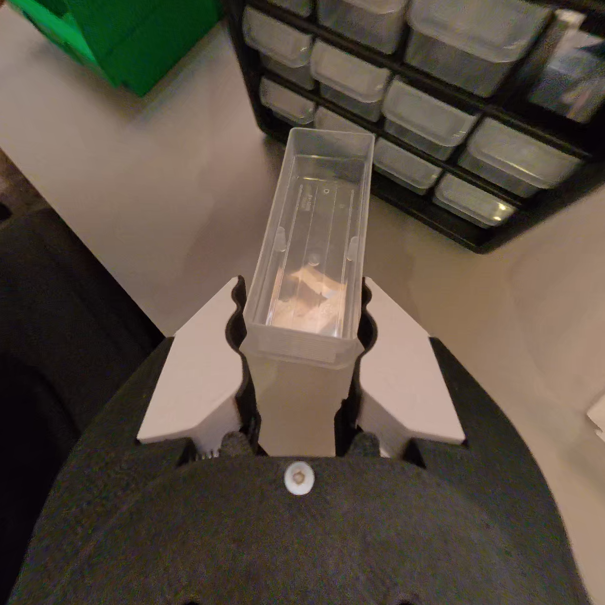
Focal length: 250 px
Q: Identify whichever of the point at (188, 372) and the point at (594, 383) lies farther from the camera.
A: I think the point at (594, 383).
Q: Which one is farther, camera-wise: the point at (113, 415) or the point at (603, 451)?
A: the point at (603, 451)
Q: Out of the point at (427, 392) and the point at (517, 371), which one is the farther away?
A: the point at (517, 371)
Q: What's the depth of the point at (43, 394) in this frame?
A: Roughly 24.3 cm from the viewpoint.
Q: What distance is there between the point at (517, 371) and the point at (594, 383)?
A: About 5.9 cm.
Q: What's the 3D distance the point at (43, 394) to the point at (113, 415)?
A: Just about 27.5 cm.
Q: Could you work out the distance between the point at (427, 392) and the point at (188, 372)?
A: Roughly 6.9 cm.
